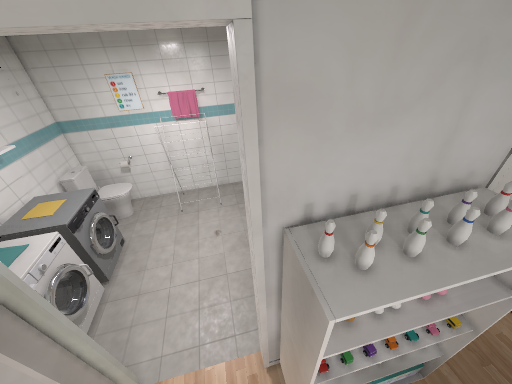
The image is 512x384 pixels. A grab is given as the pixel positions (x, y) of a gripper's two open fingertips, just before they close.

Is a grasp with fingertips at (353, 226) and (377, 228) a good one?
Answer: No

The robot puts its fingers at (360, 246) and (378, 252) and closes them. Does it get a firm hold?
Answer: No

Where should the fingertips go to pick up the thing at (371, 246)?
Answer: [[357, 236], [384, 247]]

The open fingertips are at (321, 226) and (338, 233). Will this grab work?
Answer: Yes

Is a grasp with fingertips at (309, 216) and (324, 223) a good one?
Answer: No

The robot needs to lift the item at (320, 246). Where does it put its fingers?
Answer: [[321, 225], [338, 235]]

